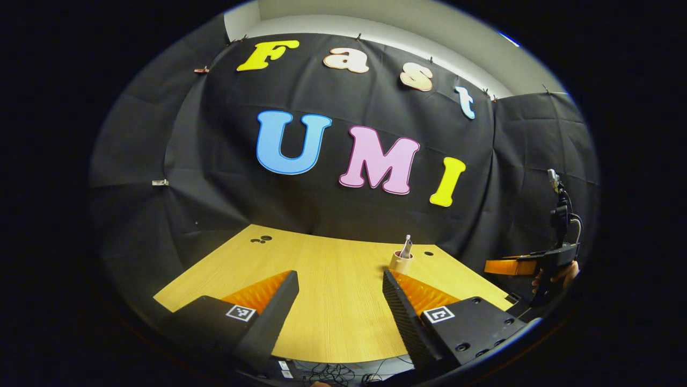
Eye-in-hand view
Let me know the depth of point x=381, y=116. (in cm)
69.2 cm
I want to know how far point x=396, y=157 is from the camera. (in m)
0.746 m
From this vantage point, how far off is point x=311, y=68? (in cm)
58.5 cm
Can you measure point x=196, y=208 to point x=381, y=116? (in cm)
100.2 cm
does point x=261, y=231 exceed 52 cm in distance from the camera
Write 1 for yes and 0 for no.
1
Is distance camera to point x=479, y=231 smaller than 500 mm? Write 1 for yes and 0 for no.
0
